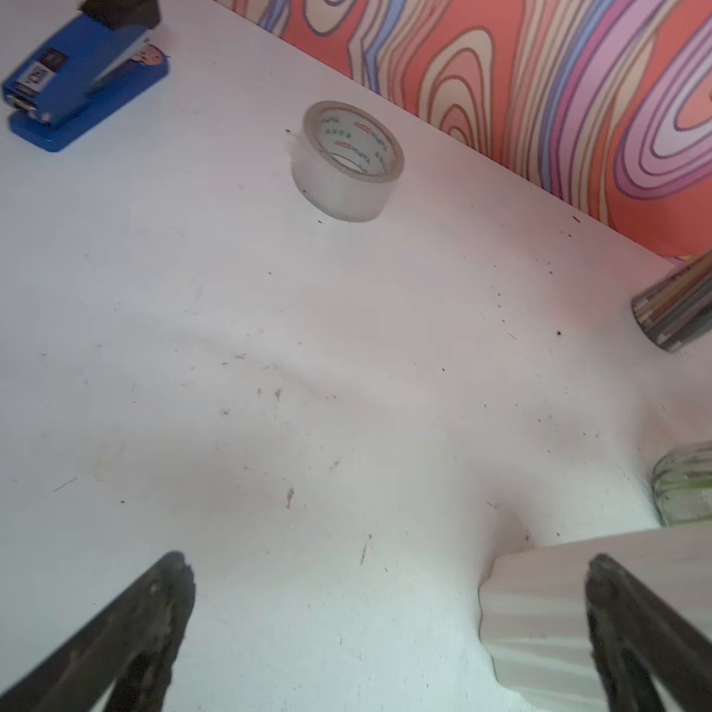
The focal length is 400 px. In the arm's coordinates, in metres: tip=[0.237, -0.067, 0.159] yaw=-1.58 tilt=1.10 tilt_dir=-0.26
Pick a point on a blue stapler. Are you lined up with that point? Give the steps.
Blue stapler: at (86, 74)
Going straight down, the gripper lands at: (255, 602)
Error right in the image ≈ -0.173 m
Error up in the image ≈ 0.295 m
Image right, in the arm's axes = (cos(yaw), sin(yaw)) = (cos(-1.58), sin(-1.58)) = (-0.009, -1.000)
Image up, in the arm's axes = (-sin(yaw), cos(yaw)) = (1.000, -0.009)
Move = error right × image right + error up × image up = -0.173 × (-0.009, -1.000) + 0.295 × (1.000, -0.009) = (0.297, 0.170) m
Target = tip + move = (0.237, -0.067) + (0.297, 0.170) = (0.534, 0.103) m
Distance to move = √(0.297² + 0.170²) = 0.342 m
Lined up (within 0.02 m)? 0.342 ≥ 0.02, so no
